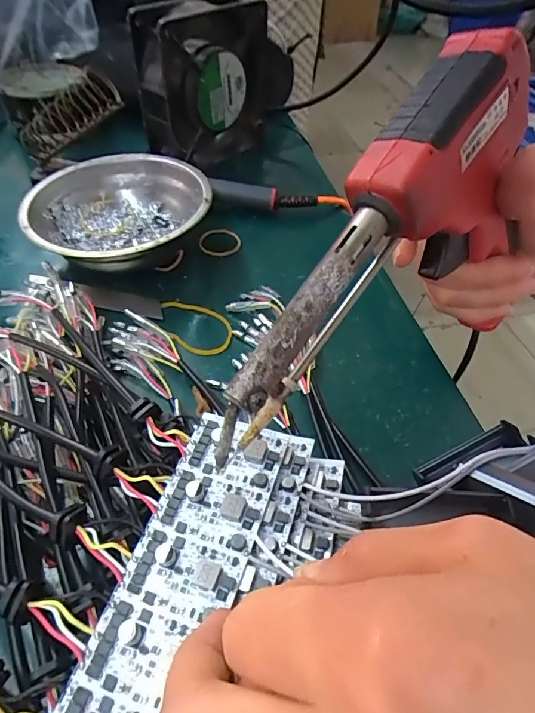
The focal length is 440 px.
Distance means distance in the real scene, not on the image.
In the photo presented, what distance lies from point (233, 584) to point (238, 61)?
15.81 inches

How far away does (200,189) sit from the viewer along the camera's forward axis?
319 millimetres

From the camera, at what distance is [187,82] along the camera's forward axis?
1.173 feet

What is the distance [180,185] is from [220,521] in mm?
267

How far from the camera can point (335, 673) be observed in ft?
0.239

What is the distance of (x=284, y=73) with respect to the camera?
0.480m

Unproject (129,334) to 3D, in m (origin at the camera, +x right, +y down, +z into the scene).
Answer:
(-0.085, -0.014, 0.268)

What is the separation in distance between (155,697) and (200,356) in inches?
6.77

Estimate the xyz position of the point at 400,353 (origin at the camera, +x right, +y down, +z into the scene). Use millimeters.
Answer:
(84, -2, 275)

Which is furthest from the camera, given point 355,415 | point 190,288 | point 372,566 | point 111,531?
point 190,288

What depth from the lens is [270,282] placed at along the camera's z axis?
0.321m

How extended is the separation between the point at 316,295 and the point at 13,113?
1.504 feet

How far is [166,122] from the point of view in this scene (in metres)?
0.370

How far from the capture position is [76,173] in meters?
0.340

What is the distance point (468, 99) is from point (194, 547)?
18.7cm

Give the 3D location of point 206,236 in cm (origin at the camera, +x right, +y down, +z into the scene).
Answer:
(-4.8, -9.6, 34.8)

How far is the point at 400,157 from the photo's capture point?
0.492 feet

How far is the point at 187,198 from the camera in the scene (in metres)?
0.336

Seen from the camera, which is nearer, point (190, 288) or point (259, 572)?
point (259, 572)

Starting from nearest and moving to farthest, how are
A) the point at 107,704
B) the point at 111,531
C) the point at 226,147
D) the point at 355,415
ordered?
the point at 107,704, the point at 111,531, the point at 355,415, the point at 226,147

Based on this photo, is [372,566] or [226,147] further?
[226,147]

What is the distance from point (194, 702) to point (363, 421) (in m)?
0.171

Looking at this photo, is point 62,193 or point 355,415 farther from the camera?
point 62,193
